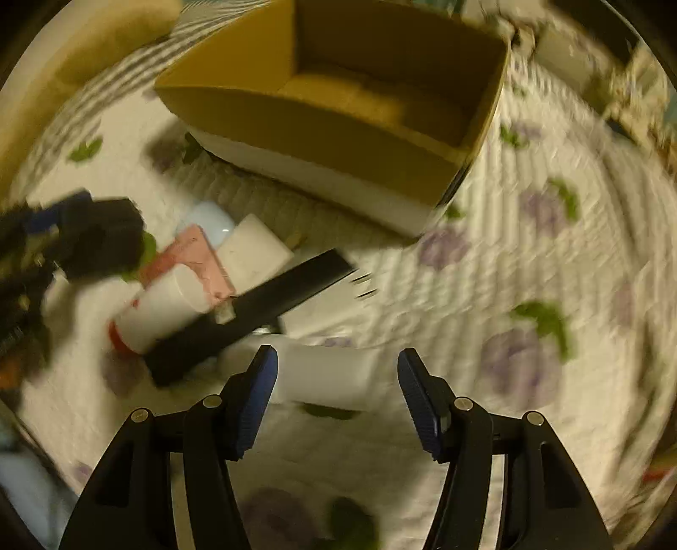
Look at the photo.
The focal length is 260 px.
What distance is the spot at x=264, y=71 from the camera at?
19.7 centimetres
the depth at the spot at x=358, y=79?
22.4 centimetres
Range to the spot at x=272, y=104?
10.0 centimetres
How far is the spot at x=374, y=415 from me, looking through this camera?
11.7 centimetres
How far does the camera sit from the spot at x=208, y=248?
16.9 centimetres
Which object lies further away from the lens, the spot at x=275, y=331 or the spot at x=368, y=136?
the spot at x=275, y=331
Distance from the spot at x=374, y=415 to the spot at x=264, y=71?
31.3 centimetres
